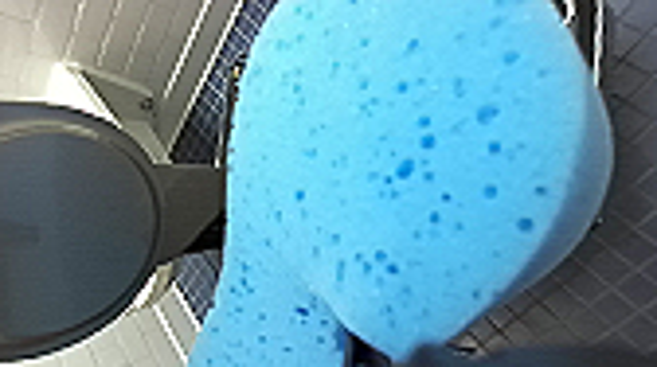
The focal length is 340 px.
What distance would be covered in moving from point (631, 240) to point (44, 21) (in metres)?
1.41

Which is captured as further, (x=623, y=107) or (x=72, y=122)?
(x=623, y=107)

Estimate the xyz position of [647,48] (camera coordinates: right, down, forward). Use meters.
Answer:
(0.514, -0.216, 0.530)

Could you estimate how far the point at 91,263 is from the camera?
185 millimetres

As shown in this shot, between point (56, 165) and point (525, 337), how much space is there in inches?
29.57

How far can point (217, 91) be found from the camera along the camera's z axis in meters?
1.15

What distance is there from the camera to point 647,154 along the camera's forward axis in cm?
53.2

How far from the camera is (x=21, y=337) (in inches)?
6.46

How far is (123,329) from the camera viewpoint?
1068 millimetres

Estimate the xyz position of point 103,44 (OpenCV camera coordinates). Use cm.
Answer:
(-66.1, -43.6, 104.1)

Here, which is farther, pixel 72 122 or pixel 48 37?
pixel 48 37

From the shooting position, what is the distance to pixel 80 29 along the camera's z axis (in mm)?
980

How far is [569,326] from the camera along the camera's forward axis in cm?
59.3

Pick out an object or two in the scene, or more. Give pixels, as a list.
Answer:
- sponge [412, 165]

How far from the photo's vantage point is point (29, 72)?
97.4 centimetres

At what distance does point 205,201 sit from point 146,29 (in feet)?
3.53

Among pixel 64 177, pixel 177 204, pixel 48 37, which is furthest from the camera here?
pixel 48 37
